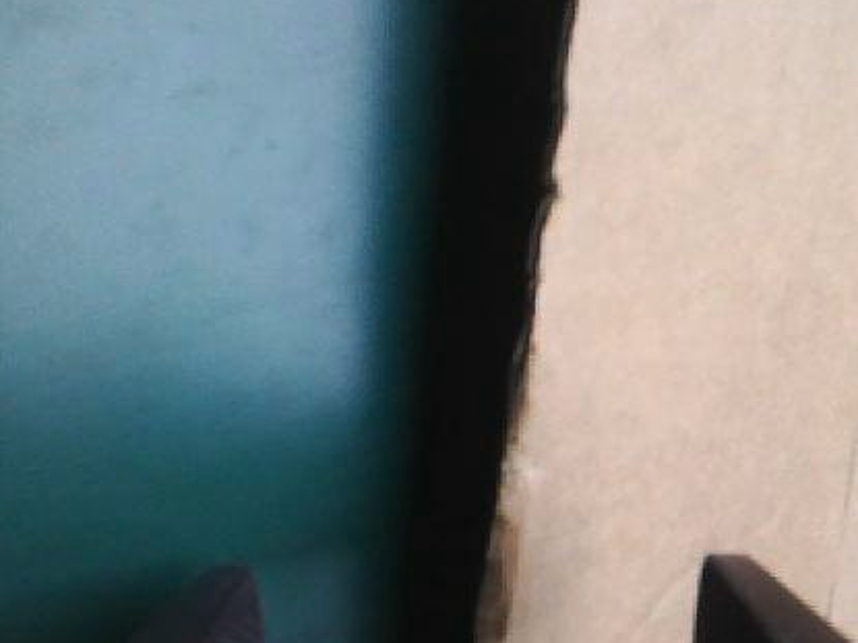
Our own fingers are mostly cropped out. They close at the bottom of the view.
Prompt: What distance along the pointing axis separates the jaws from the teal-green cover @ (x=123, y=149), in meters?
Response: It's 0.005 m.

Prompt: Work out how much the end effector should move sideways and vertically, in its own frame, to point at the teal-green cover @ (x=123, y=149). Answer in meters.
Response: The gripper should go 0.037 m to the left and 0.056 m up.

